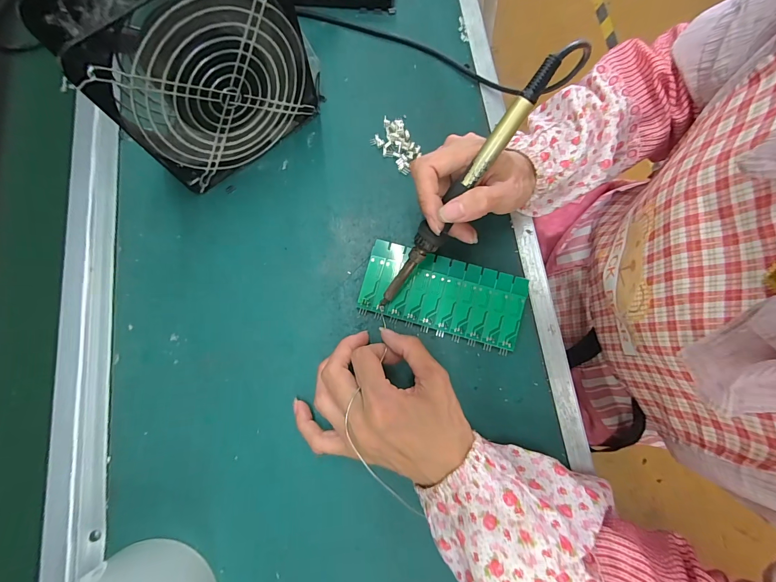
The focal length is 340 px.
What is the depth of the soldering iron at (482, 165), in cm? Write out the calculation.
Opposite edges: (588, 41), (379, 303)
True span across the line of sight ≈ 23.9 cm
Apparent span = √((588 - 379)² + (303 - 41)²) = 335 px
Depth = focal length · true span / apparent span = 340 · 23.9 / 335 = 24.3 cm
